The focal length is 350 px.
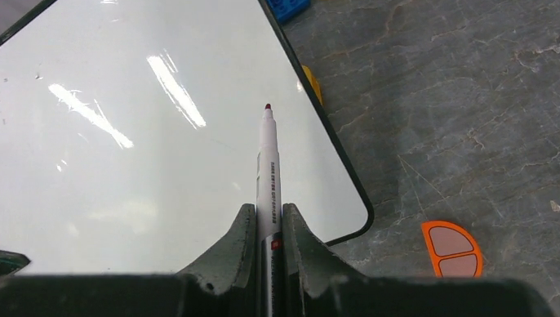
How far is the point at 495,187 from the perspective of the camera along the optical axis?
31.9 centimetres

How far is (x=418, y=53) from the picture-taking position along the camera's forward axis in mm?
387

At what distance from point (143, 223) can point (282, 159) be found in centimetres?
15.6

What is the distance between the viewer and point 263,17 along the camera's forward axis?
254 millimetres

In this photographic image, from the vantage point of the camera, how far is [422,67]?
0.380m

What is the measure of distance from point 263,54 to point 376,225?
20.1 cm

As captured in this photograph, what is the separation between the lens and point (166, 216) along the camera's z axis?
0.340 metres

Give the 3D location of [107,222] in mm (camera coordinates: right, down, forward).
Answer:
(-171, 64, 344)

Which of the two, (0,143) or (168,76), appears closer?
(168,76)

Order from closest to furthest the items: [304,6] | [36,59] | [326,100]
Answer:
[36,59] < [326,100] < [304,6]

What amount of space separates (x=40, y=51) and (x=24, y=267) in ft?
0.870

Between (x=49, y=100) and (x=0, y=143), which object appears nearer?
(x=49, y=100)

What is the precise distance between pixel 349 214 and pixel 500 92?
0.618ft

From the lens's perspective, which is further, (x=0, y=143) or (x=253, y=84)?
(x=0, y=143)

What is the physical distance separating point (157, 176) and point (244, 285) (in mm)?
266

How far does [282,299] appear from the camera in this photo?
3.80 inches

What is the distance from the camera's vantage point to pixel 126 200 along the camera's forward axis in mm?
329

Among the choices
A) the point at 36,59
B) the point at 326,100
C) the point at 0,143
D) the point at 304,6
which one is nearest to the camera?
the point at 36,59

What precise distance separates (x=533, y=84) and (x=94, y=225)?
446 mm

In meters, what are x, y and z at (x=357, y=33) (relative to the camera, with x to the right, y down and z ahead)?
(0.093, -0.149, 0.425)

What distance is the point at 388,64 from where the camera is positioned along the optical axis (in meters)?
0.398

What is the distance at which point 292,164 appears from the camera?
303mm

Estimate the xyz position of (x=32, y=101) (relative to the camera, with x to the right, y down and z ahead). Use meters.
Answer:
(-0.210, -0.048, 0.296)
